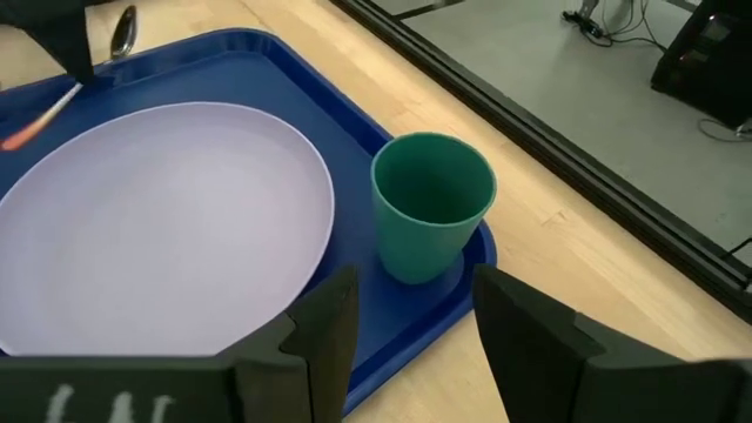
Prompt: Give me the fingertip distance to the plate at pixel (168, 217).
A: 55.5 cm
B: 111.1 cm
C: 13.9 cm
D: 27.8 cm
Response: D

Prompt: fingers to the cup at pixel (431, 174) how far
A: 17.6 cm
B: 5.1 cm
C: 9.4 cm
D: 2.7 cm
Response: A

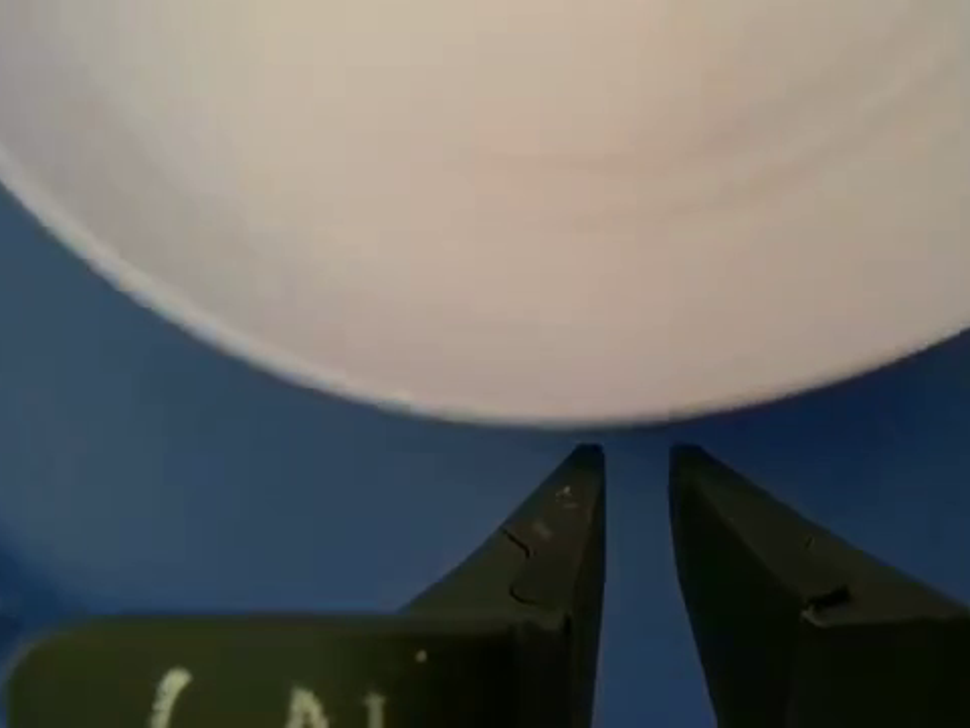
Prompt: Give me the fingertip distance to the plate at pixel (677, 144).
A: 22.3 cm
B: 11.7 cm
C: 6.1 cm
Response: C

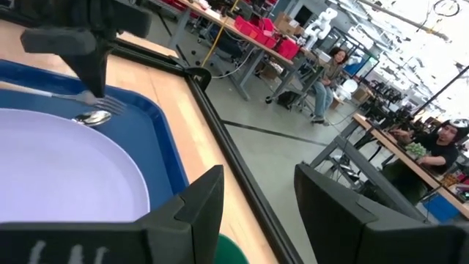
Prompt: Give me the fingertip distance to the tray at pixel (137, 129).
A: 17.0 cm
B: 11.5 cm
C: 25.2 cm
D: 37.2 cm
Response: D

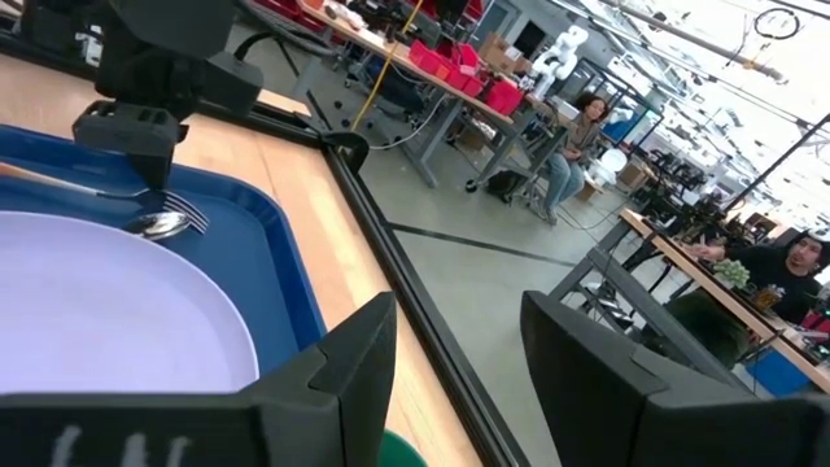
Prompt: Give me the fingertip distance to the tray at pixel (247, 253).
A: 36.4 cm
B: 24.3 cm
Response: A

